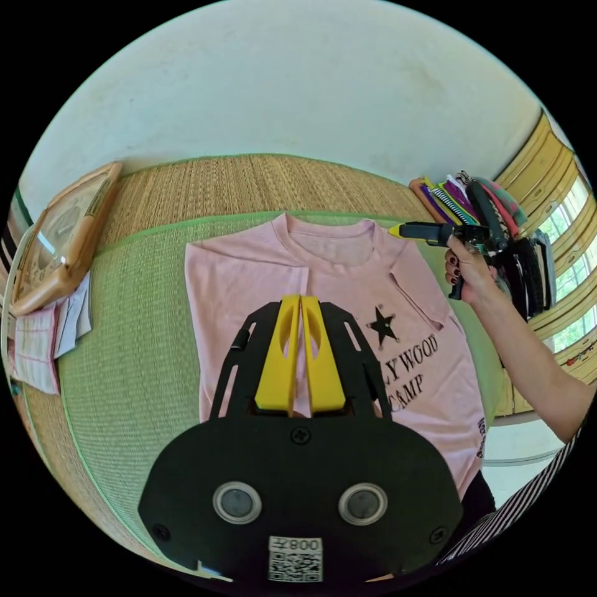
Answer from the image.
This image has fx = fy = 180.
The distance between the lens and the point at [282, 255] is 31 centimetres.
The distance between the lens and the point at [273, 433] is 5 centimetres.
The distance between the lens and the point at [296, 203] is 39 centimetres.
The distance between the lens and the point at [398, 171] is 64 centimetres.
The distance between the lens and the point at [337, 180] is 49 centimetres.
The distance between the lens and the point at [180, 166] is 34 centimetres.
